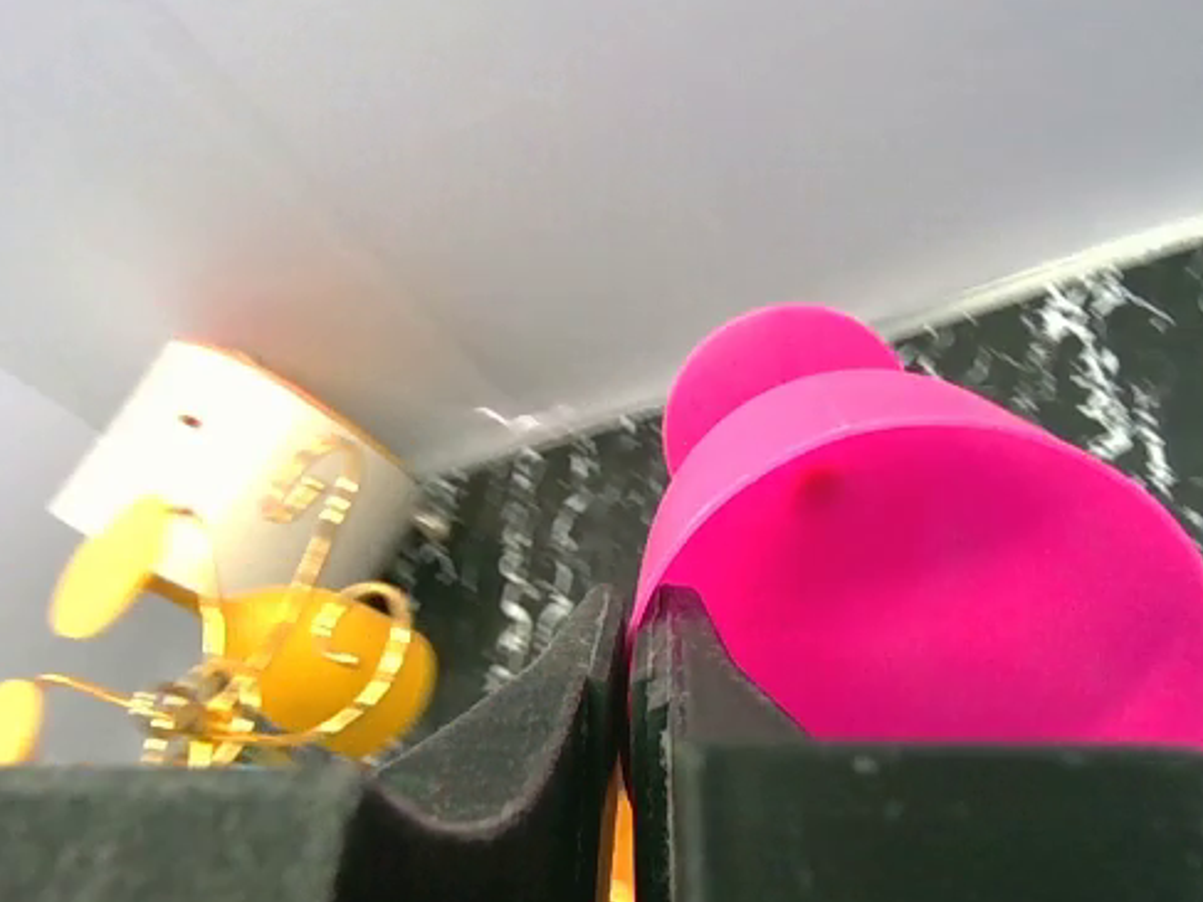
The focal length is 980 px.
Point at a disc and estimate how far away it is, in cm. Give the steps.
Pixel: (112, 564)
Opposite edges: (53, 628), (171, 510)
Apparent span = sqrt((171 - 53)**2 + (628 - 510)**2) = 167 px
Real span ~ 8.0 cm
Depth = focal length * real span / apparent span = 980 * 8.0 / 167 = 46.9 cm
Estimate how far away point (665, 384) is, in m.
0.85
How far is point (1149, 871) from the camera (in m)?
0.03
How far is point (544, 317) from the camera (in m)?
0.81
